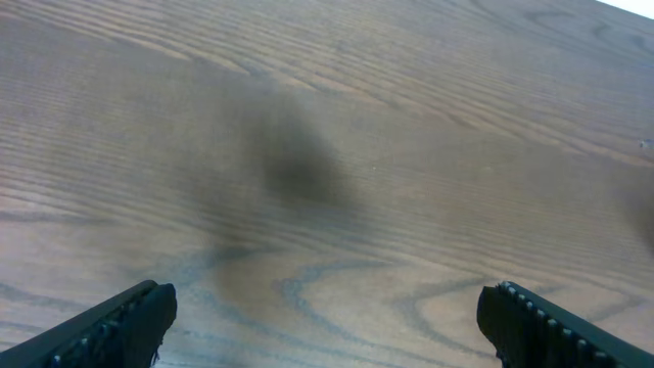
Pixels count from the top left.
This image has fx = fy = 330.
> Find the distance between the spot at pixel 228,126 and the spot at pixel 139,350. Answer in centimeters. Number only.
27.2
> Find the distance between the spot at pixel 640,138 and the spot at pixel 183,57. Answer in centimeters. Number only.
63.0
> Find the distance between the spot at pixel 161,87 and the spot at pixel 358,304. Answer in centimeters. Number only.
28.3
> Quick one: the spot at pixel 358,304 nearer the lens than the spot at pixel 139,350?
No
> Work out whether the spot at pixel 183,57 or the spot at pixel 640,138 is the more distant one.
spot at pixel 640,138
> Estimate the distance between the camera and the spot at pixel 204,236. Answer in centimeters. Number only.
28.7
